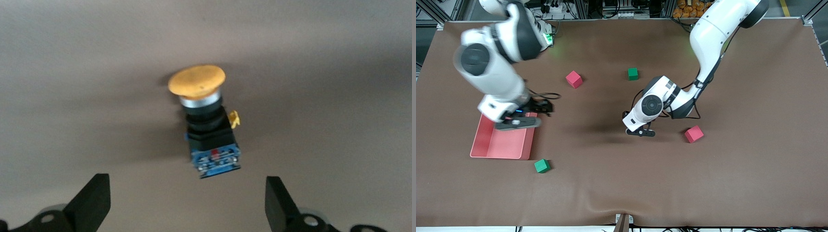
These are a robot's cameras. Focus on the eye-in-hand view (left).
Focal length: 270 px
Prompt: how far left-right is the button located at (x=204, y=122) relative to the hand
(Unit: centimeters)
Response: 1 centimeter right

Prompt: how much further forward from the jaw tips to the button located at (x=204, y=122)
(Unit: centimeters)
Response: about 2 centimeters

